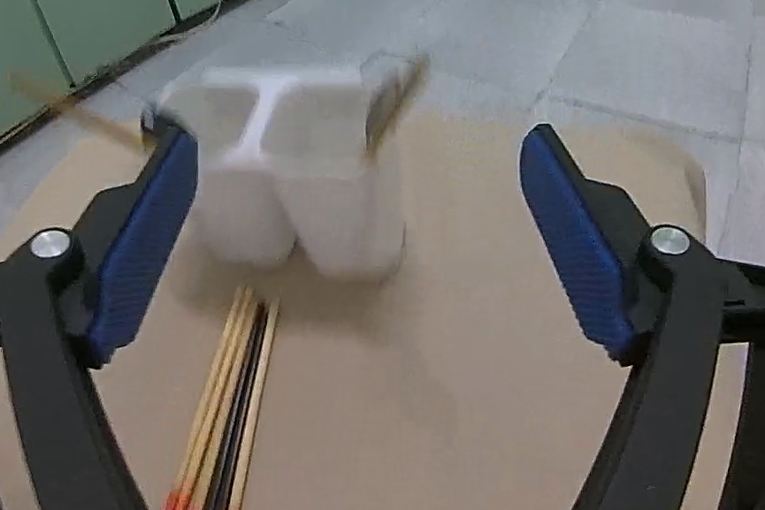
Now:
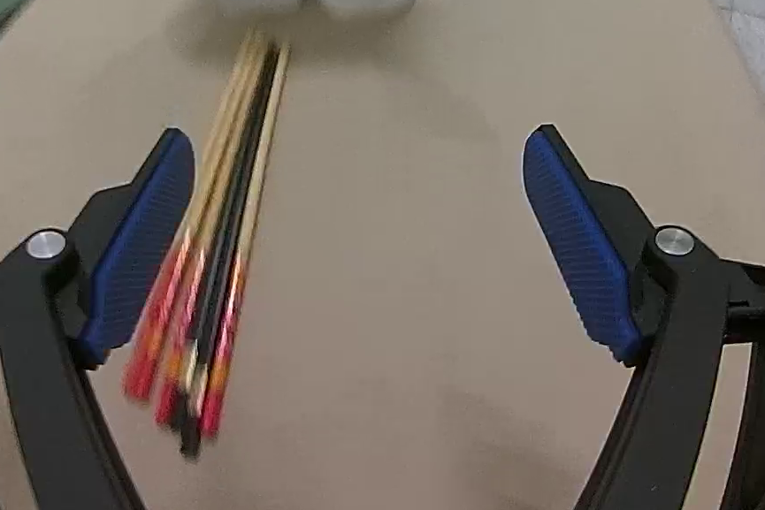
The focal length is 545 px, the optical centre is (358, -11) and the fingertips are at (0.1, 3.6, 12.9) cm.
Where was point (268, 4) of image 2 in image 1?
[258, 257]
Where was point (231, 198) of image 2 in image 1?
[225, 452]
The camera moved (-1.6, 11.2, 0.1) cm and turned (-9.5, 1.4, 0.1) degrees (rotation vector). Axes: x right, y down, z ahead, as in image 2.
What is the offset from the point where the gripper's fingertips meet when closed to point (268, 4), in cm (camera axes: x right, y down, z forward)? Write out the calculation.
Match in image 1: (258, 257)
Lens distortion: too large to triangulate
Estimated depth ≈ 35.0 cm
Right of the camera = (x − centre x) × depth ÷ focal length = (268 − 358) × 35.0 ÷ 545 = -5.8 cm
Down from the camera = (y − centre y) × depth ÷ focal length = (4 − (-11)) × 35.0 ÷ 545 = 1.0 cm
Offset = (right, down, depth) − fingertips = (-5.8, 1.0, 35.0) − (0.1, 3.6, 12.9) = (-5.9, -2.6, 22.1) cm
Between the fingers? no
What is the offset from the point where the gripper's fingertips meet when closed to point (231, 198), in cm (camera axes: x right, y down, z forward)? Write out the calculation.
Match in image 1: (225, 452)
Lens distortion: too large to triangulate
Estimated depth ≈ 23.9 cm
Right of the camera ≈ -6.0 cm
Down from the camera ≈ 9.9 cm
Offset = (right, down, depth) − fingertips = (-6.0, 9.9, 23.9) − (0.1, 3.6, 12.9) = (-6.1, 6.3, 11.0) cm
Between the fingers? no
